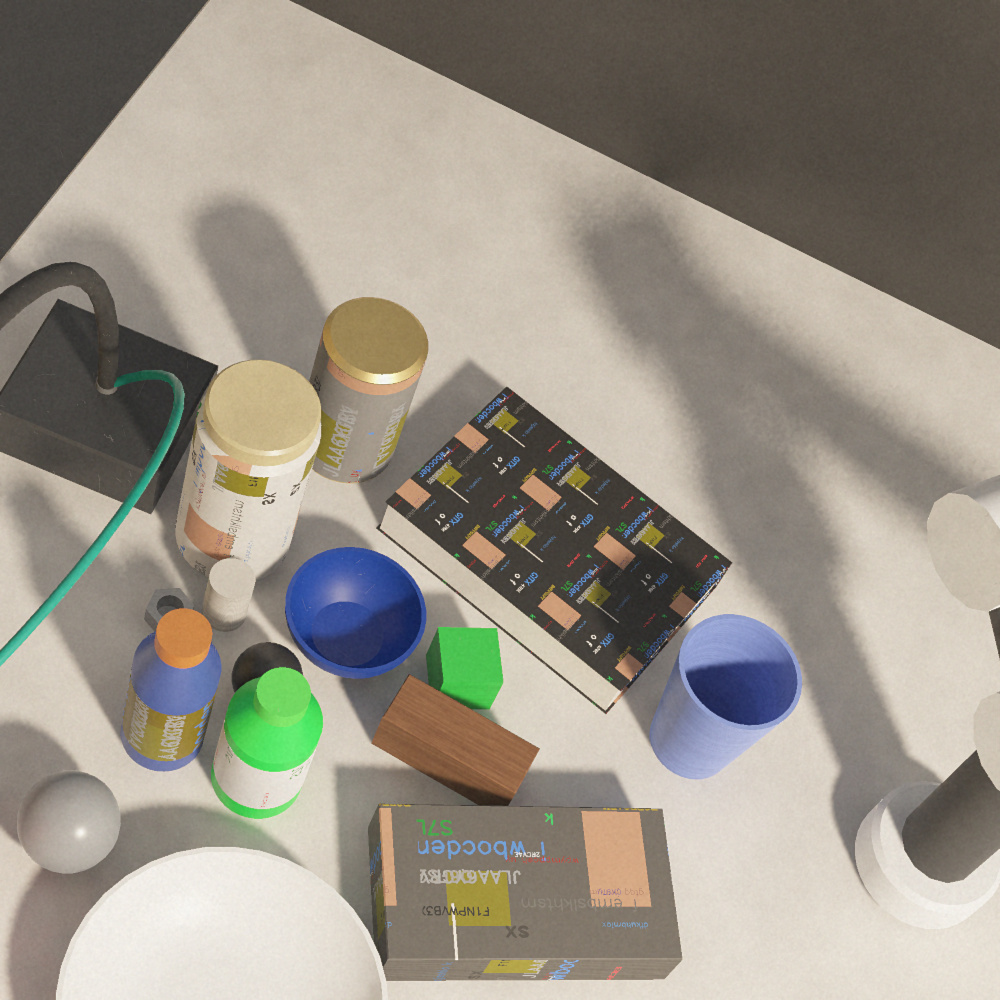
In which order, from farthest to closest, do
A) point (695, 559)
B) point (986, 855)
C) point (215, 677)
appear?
point (695, 559)
point (986, 855)
point (215, 677)

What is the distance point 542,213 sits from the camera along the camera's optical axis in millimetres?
1470

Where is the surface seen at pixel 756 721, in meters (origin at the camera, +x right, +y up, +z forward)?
(0.159, -0.137, 1.231)

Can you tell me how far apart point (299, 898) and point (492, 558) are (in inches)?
10.13

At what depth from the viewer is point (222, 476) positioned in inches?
45.07

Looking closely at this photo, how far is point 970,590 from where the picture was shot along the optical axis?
3.513 feet

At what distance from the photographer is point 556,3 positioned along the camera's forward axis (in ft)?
4.67

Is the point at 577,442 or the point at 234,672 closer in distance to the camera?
the point at 234,672

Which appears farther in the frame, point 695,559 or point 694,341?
point 694,341

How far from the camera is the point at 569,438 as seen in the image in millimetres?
1325

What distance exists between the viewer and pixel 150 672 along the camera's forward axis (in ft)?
3.58

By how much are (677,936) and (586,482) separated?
31.1 cm

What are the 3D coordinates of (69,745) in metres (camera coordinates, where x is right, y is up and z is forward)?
(-0.252, -0.144, 1.164)

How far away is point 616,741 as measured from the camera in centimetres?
125.1

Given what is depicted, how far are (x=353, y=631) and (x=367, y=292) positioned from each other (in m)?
0.27

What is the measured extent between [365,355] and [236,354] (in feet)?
0.53

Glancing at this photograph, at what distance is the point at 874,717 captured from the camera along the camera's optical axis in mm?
1305
